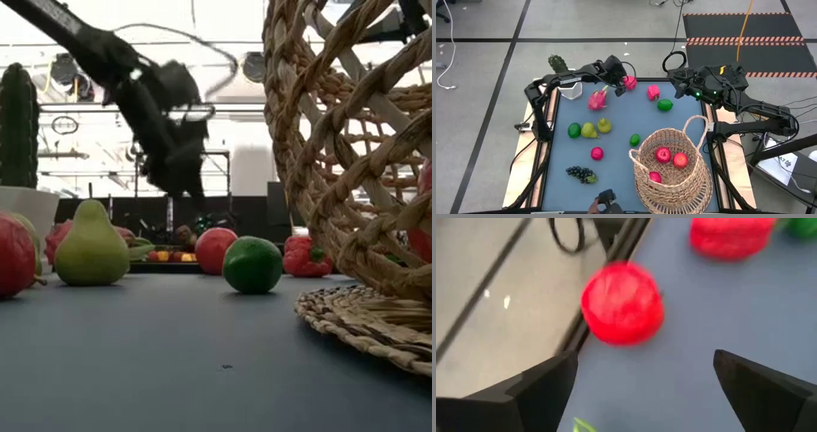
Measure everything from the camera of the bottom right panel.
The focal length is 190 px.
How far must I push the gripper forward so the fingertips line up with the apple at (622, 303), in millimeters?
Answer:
61 mm
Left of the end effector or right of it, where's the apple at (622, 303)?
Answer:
left
